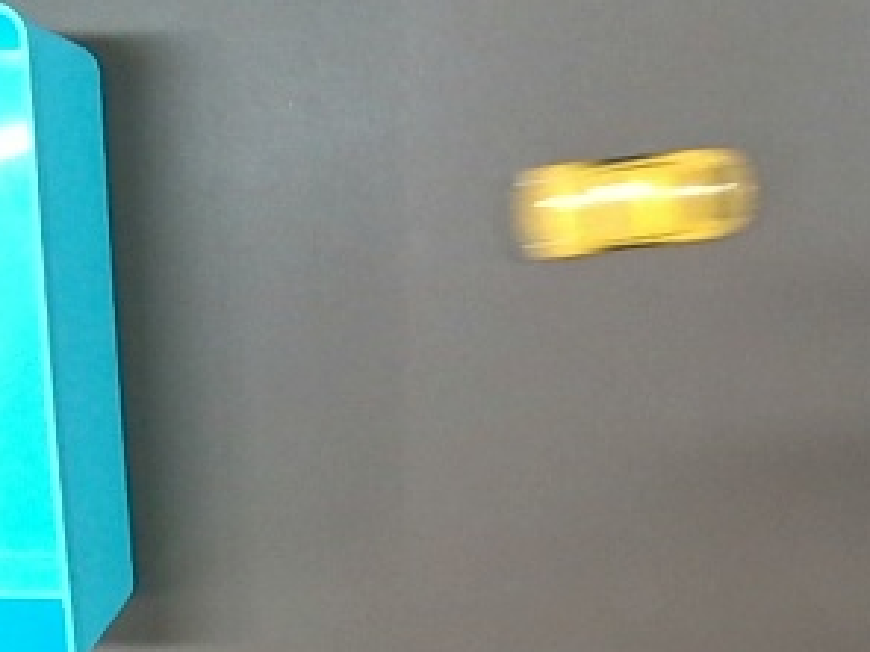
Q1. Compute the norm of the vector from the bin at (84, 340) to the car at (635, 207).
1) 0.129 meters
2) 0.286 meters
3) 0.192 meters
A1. 2)

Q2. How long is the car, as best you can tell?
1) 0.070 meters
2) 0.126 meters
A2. 2)

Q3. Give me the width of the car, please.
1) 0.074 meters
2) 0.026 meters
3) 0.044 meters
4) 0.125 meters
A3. 3)

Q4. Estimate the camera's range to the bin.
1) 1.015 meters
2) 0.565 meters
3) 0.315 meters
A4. 2)

